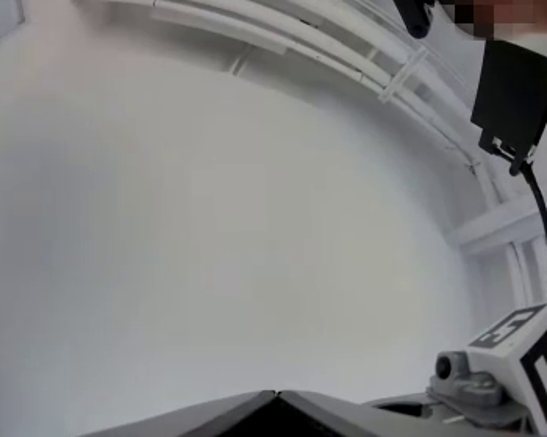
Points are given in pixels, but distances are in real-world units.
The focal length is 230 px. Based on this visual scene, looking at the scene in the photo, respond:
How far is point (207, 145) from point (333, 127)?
771 mm

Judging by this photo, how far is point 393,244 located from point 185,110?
1.169m

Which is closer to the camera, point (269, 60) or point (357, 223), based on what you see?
point (357, 223)

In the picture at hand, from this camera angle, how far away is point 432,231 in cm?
127.3

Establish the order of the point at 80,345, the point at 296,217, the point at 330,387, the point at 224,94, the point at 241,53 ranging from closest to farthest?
the point at 80,345
the point at 330,387
the point at 296,217
the point at 224,94
the point at 241,53

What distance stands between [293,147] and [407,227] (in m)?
0.733

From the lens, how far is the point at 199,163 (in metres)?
0.919

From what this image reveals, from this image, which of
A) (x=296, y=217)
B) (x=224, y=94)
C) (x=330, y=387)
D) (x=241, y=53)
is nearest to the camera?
(x=330, y=387)

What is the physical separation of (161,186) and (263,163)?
433mm

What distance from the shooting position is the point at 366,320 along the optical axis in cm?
83.5

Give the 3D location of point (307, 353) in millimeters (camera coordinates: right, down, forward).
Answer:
(116, 446, 694)

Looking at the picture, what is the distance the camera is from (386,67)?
4.188 feet

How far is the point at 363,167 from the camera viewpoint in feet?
4.195

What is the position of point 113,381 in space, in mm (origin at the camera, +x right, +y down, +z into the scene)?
(-448, 431, 469)

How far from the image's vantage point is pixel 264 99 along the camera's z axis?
50.16 inches

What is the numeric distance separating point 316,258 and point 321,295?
0.147m

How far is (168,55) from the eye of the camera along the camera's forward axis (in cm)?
123.8

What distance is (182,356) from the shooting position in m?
0.569

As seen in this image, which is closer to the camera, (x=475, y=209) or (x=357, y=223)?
(x=357, y=223)

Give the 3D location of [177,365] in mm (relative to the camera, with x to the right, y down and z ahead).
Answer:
(-276, 410, 552)

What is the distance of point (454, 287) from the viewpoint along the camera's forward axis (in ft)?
3.738

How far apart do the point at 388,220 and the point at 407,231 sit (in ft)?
0.455
